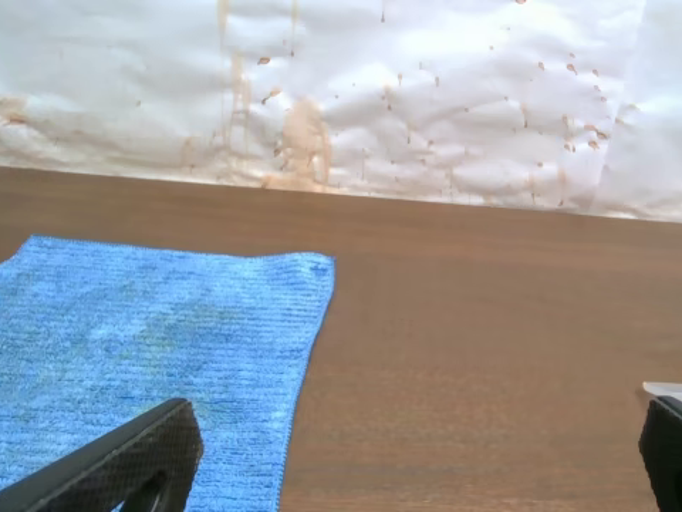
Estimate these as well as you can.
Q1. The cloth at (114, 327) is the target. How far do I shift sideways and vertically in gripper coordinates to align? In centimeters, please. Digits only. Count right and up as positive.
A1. -24.2, -13.2

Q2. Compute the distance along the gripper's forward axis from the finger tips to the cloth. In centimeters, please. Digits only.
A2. 20.6

